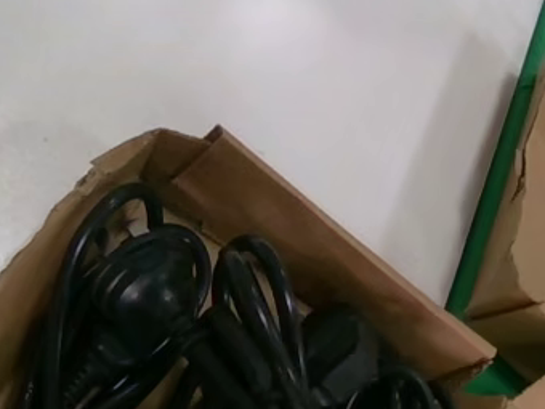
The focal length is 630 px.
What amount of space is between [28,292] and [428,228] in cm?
23.8

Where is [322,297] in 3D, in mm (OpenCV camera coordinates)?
(25, 45, 307)

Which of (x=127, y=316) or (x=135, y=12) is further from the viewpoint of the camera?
(x=135, y=12)

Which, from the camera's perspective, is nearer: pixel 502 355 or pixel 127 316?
pixel 127 316

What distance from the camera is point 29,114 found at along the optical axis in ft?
0.942

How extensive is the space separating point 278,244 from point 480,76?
0.851 feet

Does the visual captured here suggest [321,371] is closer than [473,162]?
Yes

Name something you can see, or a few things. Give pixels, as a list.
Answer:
- cords (239, 385)

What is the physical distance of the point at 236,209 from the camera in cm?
28.4

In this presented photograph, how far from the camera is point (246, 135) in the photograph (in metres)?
0.340

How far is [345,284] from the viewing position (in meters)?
0.296

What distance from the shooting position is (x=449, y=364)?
1.034 ft

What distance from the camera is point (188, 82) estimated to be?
33.3 centimetres

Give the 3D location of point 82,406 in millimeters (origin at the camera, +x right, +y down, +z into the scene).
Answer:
(-70, 74, 240)

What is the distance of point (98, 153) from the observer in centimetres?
29.7

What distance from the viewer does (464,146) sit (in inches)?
16.82

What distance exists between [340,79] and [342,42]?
29 mm

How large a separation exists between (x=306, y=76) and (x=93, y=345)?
0.207 meters
